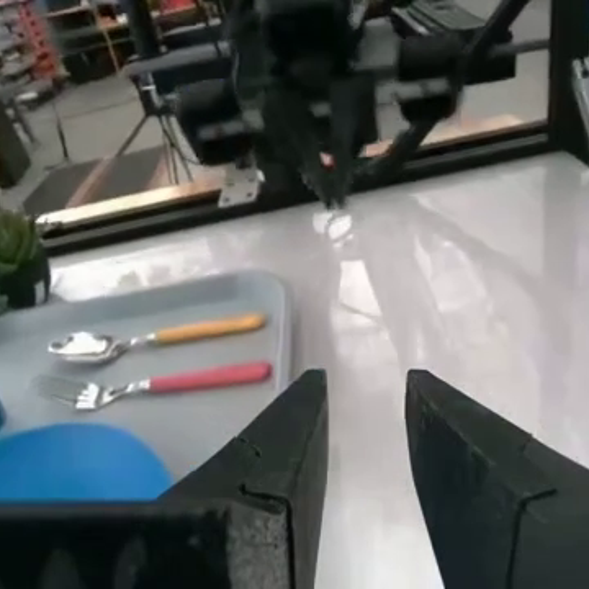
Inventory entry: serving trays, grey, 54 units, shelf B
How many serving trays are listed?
The entry lists 54 units of serving trays.

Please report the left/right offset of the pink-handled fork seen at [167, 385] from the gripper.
5.3 inches to the left

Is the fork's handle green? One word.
Pink

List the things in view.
Spoon, fork, tray, blue round item, plant, table, gripper jaws, black equipment

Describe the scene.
A gripper's two black jaws reach over a glossy white table. To the left, a grey tray holds a spoon, a fork and a round blue item, with a green plant in a dark pot beside it. Black robotic equipment and a cluttered workspace are visible in the background.

